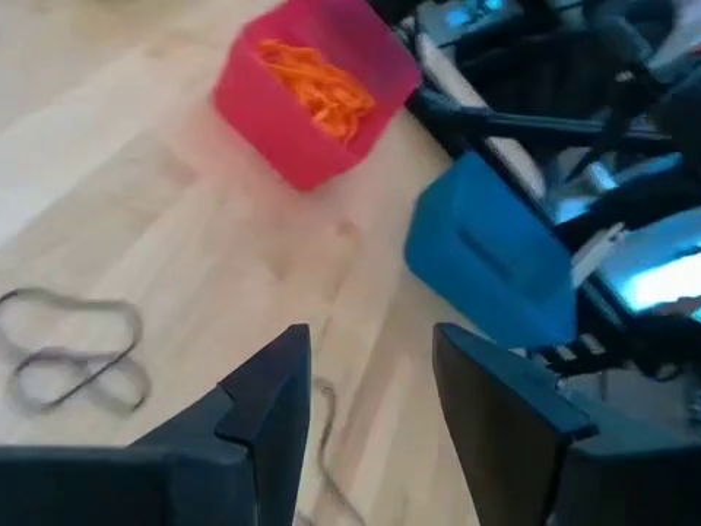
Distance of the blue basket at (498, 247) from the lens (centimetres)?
The camera is 54 centimetres from the blue basket at (498, 247).

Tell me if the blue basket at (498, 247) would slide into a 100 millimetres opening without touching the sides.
no

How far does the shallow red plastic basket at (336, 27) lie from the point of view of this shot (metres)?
That's 0.45 metres.

